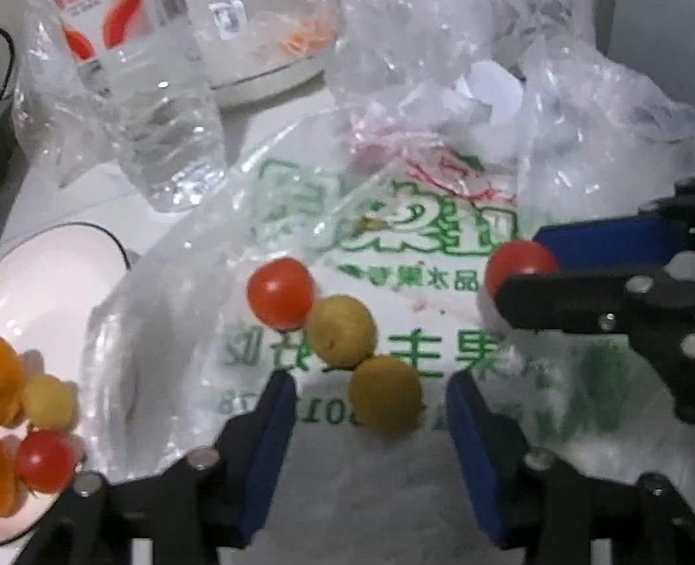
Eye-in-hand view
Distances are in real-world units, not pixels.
the spot at pixel (532, 53)–the spot at pixel (463, 527) distance	8.3 inches
the spot at pixel (532, 53) depth value	6.5 inches
sensor-to-spot at pixel (397, 213) distance	7.9 inches
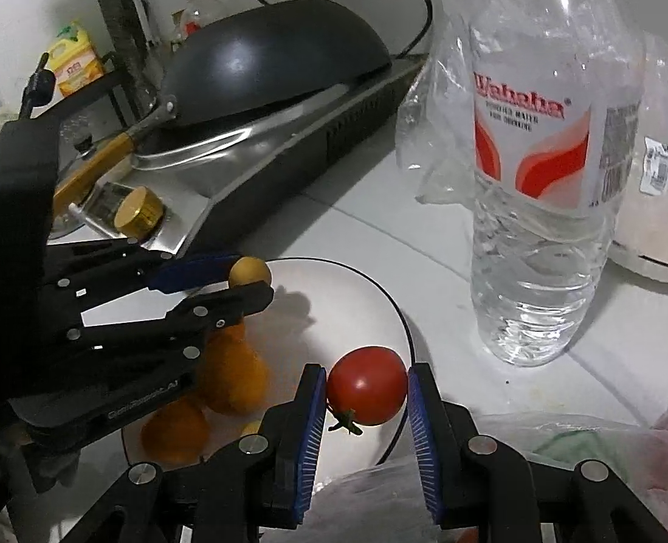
the spot at pixel (511, 312)–the spot at pixel (321, 464) distance	4.7 inches
the spot at pixel (452, 410) depth value	3.6 inches
sensor-to-spot at pixel (228, 171) distance	10.6 inches
